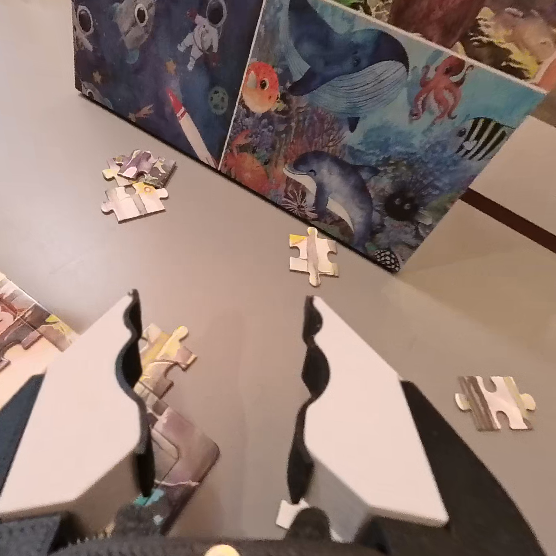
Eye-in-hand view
Give an estimate of the distance between the spot at (110, 510) and the spot at (186, 521). Give it in centimetres.
~10.7cm
Is the spot at (510, 210) less than 55cm away from where the picture was taken? (Y/N)
Y
Could you estimate how far the spot at (251, 450) is from the camera, in centimetres?
~16.7cm
How far from the camera would you say the spot at (14, 115) is, in centimetres?
~27.0cm
Looking at this photo, what's the depth of the spot at (186, 521), in centimetres?
~14.0cm
Please compute the straight-line distance between the spot at (510, 210) and the spot at (298, 336). Give it in centimetres.
~22.6cm
Where along the depth axis is the spot at (26, 424), counting from the camera, in centimetres?
~6.4cm
